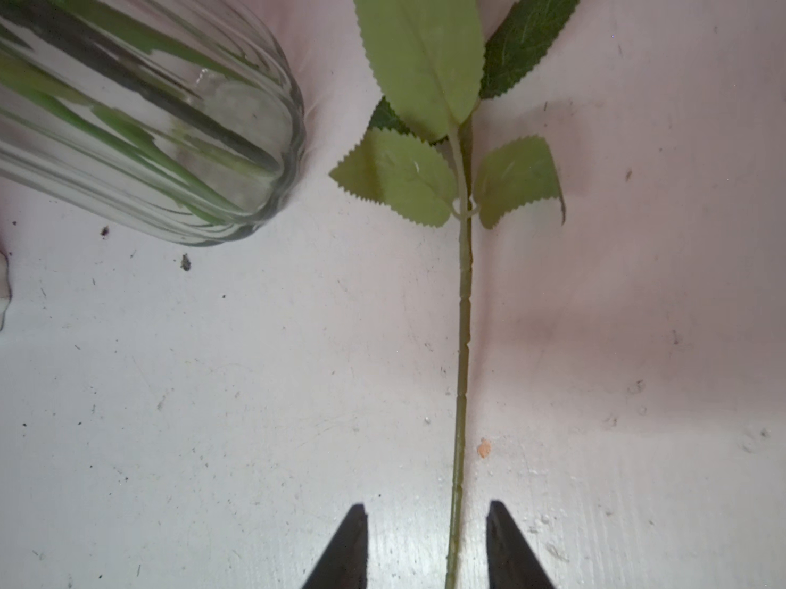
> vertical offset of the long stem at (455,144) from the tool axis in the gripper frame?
up by 83 millimetres
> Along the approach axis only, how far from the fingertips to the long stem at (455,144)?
71 millimetres
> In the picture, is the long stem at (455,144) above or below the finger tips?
above
